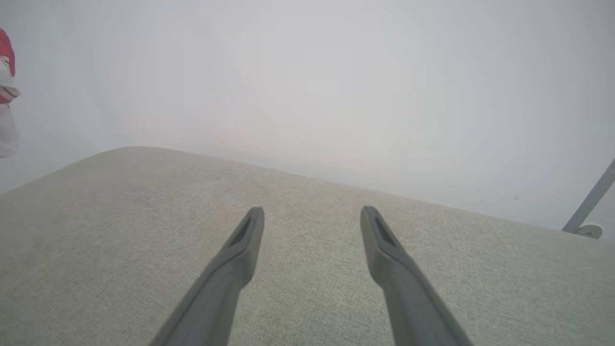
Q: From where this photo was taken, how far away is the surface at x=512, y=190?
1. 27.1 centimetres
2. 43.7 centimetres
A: 2
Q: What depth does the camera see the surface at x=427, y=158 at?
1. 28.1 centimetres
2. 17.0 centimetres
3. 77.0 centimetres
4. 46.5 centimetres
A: 4
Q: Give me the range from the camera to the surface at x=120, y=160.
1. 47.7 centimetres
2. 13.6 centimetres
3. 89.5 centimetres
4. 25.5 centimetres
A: 1
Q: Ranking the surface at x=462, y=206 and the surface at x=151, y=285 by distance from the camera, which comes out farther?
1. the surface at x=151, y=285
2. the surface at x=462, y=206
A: 2
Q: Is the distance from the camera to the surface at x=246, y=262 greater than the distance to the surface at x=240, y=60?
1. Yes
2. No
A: 2
